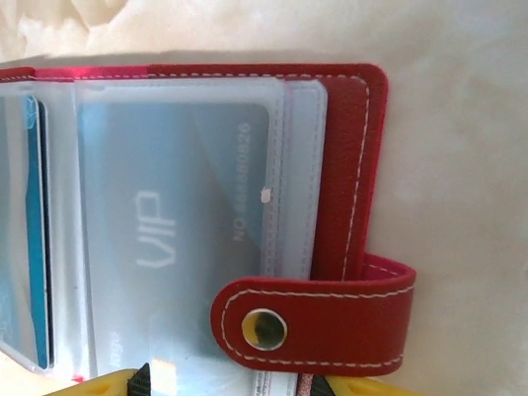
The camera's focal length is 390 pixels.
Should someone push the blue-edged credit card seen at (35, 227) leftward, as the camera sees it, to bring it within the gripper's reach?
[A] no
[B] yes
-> A
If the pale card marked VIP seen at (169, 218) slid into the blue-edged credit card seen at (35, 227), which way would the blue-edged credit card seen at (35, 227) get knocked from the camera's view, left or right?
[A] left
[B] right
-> A
